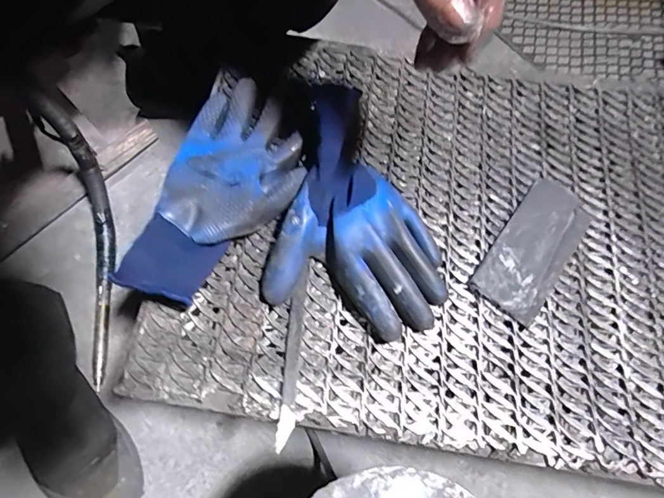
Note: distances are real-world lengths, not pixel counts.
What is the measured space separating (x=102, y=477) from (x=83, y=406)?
0.249 ft

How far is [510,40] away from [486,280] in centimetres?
55.9

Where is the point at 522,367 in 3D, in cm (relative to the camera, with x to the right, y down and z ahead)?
(15.4, 9.6, 35.8)

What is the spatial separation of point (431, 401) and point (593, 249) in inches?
8.11

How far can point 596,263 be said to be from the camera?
394mm

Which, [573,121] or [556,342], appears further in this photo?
[573,121]

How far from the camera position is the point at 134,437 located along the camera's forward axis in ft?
1.669

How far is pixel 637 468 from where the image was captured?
328 mm

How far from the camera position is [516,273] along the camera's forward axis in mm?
378

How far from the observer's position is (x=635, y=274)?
389 mm

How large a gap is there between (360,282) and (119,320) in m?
0.369

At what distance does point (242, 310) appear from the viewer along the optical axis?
1.210ft

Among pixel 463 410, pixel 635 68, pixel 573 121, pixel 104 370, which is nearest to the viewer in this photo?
pixel 463 410

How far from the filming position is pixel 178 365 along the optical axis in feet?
1.123

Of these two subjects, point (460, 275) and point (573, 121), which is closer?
point (460, 275)

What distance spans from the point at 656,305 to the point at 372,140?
11.46 inches

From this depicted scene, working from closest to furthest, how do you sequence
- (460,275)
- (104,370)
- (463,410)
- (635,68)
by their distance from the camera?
(463,410) → (460,275) → (104,370) → (635,68)

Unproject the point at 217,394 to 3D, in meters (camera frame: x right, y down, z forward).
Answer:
(-0.089, 0.112, 0.341)

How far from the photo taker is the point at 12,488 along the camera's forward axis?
1.617 feet

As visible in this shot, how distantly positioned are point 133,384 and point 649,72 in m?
0.857

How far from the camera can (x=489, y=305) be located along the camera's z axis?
37.4cm

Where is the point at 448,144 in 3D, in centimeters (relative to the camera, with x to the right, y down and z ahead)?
(11.6, -10.4, 44.2)

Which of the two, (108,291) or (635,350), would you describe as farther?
(108,291)
